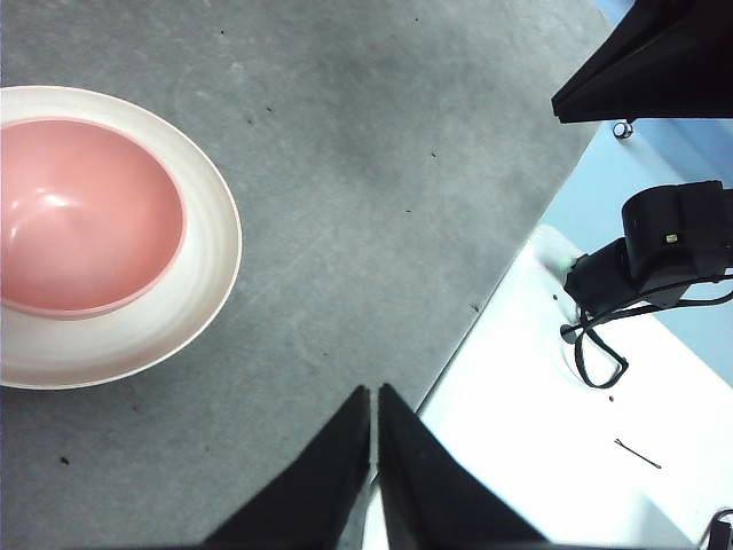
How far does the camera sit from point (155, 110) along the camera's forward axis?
0.394m

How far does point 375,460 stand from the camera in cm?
36.5

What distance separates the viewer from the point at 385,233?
1.480 ft

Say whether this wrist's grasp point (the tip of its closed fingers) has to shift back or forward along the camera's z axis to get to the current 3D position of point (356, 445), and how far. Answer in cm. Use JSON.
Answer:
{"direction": "back", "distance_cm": 3.0}

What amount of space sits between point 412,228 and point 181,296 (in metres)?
0.239

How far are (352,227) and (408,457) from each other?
0.359 m

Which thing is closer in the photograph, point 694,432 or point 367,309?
point 367,309

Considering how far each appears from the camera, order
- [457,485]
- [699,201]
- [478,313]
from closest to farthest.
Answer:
[457,485] → [699,201] → [478,313]

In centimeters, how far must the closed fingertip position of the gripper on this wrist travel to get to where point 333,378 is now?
25.9

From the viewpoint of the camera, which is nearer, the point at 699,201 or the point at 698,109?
the point at 698,109

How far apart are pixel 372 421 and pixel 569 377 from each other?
0.677ft

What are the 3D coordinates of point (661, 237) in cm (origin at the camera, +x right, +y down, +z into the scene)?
(21.7, -2.9, 39.7)

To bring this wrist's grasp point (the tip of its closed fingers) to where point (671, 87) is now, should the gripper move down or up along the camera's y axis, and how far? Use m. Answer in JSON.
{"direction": "up", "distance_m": 0.105}

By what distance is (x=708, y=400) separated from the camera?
1.812ft

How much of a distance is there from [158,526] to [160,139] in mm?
216

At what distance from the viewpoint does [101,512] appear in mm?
283

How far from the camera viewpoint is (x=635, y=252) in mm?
415

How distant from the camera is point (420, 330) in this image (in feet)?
1.399

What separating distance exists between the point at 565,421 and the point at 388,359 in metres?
0.173

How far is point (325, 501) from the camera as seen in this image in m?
0.075

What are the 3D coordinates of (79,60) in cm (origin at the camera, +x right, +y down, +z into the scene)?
(-21.7, -15.8, 38.3)

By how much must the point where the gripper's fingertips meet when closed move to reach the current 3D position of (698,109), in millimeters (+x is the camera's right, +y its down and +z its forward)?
(129, -96, 87)

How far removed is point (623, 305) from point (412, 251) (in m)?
0.184

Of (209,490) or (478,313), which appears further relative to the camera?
(478,313)

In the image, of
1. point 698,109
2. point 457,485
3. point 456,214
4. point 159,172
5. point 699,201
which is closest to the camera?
point 457,485

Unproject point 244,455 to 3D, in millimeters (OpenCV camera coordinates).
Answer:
(-82, 113, 328)

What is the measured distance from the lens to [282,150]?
43.5 centimetres
